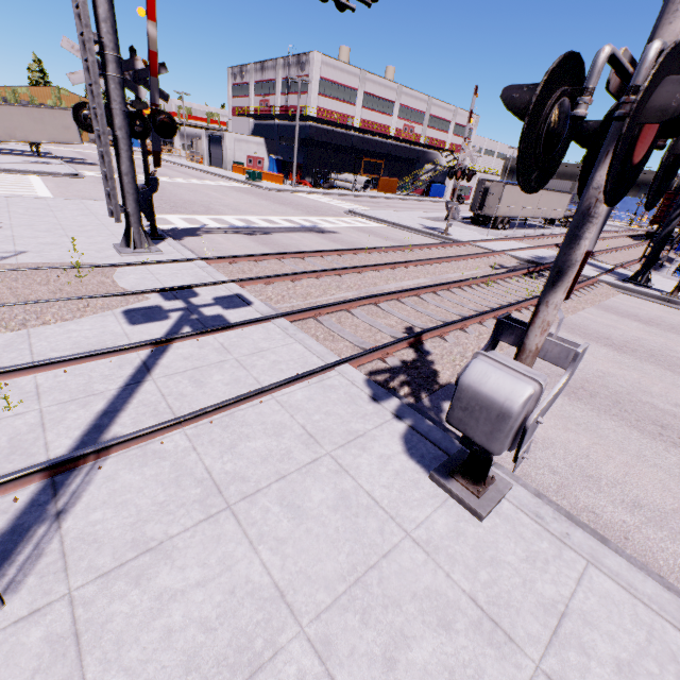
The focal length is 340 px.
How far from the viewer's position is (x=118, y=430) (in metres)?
3.99

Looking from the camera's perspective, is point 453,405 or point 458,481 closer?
point 453,405

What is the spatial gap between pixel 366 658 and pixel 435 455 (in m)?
2.28

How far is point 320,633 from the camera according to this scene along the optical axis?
99.6 inches

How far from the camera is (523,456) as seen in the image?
10.2 feet

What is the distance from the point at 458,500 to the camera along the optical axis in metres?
3.70

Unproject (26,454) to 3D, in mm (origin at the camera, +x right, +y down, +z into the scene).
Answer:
(-3279, 1193, 3551)

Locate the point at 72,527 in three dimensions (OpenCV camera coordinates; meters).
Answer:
(-2.33, 1.64, 2.97)

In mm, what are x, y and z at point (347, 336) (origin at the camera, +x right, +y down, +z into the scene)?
(170, -79, 7242)

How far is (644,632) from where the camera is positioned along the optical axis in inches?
111

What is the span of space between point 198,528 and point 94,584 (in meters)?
0.79

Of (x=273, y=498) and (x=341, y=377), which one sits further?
(x=341, y=377)

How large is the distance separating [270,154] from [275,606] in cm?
5893

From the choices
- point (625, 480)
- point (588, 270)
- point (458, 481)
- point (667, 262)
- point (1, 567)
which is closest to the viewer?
point (1, 567)

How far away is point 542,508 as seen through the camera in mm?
3766

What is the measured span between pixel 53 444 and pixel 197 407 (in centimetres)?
149

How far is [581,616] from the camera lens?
2863 mm

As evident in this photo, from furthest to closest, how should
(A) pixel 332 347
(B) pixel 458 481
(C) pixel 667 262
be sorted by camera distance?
(C) pixel 667 262, (A) pixel 332 347, (B) pixel 458 481

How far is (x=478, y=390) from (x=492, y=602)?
1.79m

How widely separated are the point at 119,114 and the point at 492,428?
10.9 metres

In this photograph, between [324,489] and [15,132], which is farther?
[15,132]

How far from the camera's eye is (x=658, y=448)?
214 inches

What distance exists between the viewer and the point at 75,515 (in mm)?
3059
